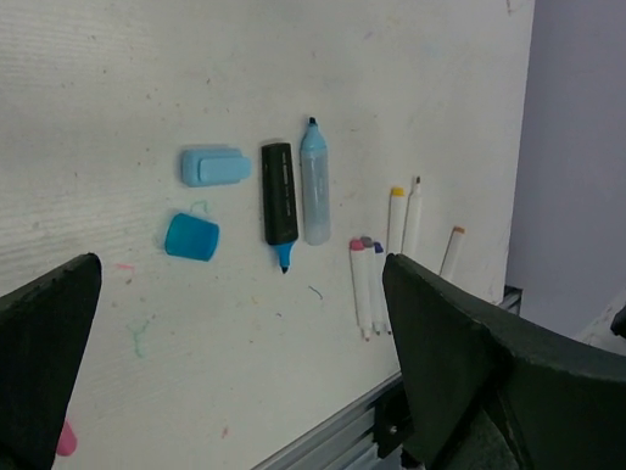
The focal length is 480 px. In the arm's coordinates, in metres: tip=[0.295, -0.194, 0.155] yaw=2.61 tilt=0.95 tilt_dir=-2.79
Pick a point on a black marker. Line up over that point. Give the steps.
Black marker: at (281, 231)
Where the gripper would land: (73, 193)
Gap right in the picture: about 0.143 m
Gap up in the picture: about -0.044 m
Picture right, in the arm's axes = (cos(yaw), sin(yaw)) = (cos(2.61), sin(2.61)) = (-0.862, 0.507)
Picture up, in the arm's axes = (-sin(yaw), cos(yaw)) = (-0.507, -0.862)
Move = gap right * picture right + gap up * picture up = 0.143 * (-0.862, 0.507) + (-0.044) * (-0.507, -0.862) = (-0.101, 0.110) m
New position = tip + move = (0.295, -0.194) + (-0.101, 0.110) = (0.194, -0.084) m
Length of the move = sqrt((-0.101)^2 + 0.110^2) = 0.149 m
Lined up before moving (within 0.02 m)? 0.149 >= 0.02, so no
